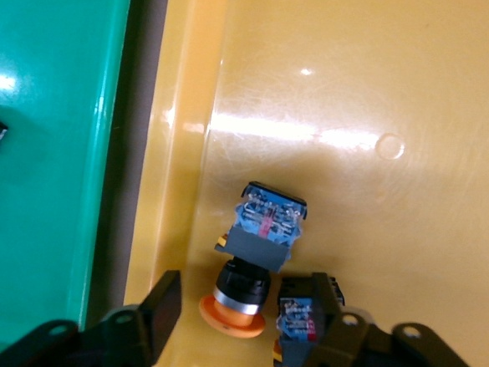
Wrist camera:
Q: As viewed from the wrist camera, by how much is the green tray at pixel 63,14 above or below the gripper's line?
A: Up 5.9 inches.
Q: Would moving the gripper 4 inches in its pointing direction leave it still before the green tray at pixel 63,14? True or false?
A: False.
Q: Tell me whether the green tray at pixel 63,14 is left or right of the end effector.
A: Left.
